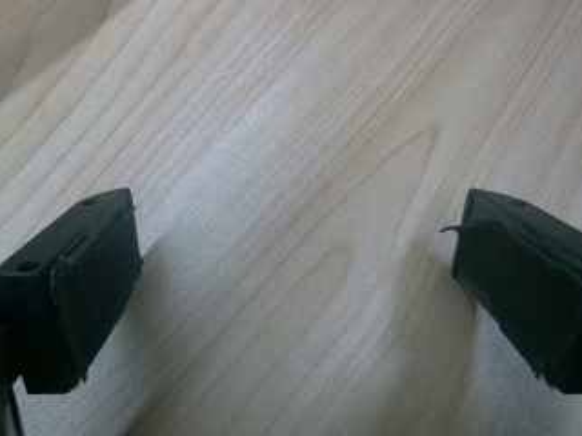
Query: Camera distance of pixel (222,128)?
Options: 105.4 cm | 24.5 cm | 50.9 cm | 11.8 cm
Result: 11.8 cm
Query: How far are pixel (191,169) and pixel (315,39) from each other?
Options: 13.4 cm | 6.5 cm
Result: 6.5 cm
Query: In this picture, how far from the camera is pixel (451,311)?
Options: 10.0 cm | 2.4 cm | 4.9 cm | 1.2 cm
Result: 10.0 cm
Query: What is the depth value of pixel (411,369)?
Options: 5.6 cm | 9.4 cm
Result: 9.4 cm
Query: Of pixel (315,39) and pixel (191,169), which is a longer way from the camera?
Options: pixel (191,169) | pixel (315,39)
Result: pixel (315,39)
